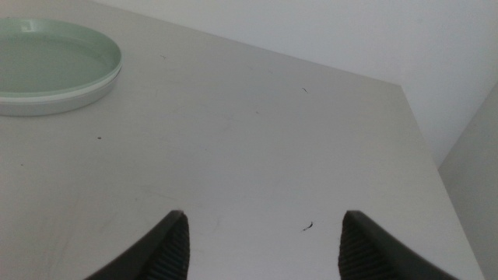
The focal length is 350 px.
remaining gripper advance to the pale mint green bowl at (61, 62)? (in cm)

33.1 cm more.

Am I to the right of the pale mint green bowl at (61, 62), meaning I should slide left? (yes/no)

yes

